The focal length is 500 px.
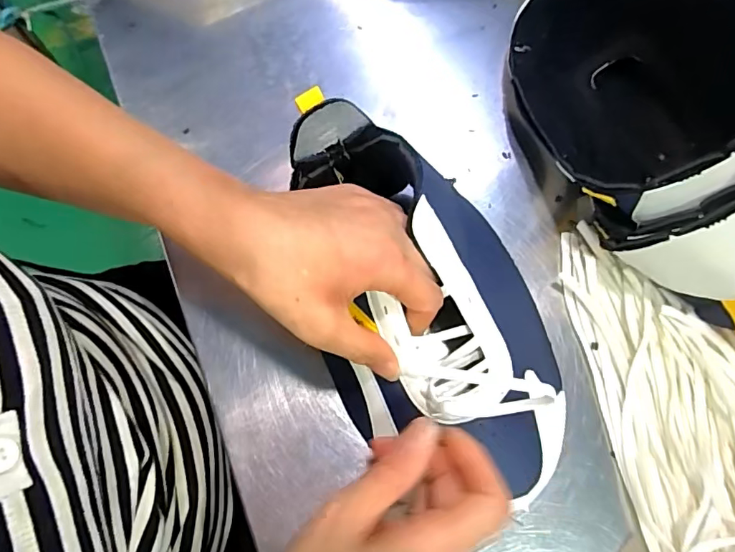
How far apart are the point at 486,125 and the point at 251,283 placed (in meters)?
0.248

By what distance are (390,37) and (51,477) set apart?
38.8cm

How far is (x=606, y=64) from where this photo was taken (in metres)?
0.385

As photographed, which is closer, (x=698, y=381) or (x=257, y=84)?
(x=698, y=381)

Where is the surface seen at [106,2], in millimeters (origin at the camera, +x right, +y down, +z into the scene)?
(-225, -235, 428)

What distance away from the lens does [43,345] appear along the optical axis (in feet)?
0.641

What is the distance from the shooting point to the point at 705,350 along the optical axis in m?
0.313

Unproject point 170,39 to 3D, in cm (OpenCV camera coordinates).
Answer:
(-16.7, -20.0, 42.1)

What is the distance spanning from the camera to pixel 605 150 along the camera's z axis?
34.6 cm

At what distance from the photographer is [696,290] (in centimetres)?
30.1

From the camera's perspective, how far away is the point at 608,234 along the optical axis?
32.8 centimetres

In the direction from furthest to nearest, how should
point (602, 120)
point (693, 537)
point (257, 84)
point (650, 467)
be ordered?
1. point (257, 84)
2. point (602, 120)
3. point (650, 467)
4. point (693, 537)

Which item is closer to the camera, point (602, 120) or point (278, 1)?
point (602, 120)

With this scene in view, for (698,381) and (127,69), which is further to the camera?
(127,69)

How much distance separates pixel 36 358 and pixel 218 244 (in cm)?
8.5

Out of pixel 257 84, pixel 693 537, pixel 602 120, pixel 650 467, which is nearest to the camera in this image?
pixel 693 537

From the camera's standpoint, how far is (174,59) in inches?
16.22

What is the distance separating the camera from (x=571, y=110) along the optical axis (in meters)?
0.374

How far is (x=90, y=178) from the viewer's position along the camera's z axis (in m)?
0.246

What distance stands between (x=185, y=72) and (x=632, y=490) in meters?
0.441

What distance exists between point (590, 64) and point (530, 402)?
27.1 centimetres

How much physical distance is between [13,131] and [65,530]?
0.603 feet

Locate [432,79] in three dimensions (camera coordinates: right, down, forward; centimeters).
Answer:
(5.3, -15.9, 40.3)
